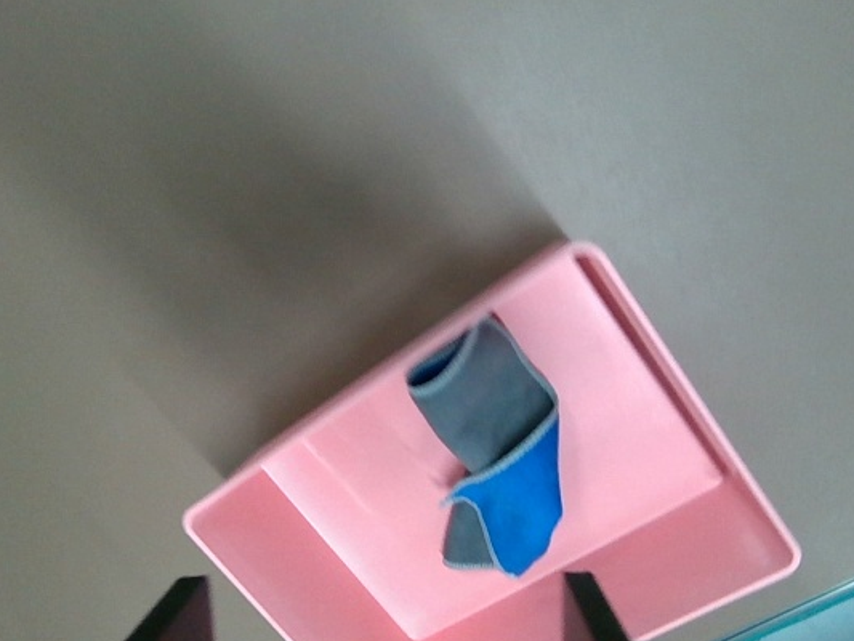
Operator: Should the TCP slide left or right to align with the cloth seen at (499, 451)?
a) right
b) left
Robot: a
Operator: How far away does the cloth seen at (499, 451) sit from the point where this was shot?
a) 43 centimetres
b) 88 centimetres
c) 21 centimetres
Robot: a
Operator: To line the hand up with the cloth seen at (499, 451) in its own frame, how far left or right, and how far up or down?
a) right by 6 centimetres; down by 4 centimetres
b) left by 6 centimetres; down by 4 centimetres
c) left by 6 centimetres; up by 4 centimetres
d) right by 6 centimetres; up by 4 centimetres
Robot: a
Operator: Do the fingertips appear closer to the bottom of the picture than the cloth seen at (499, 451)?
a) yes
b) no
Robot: a
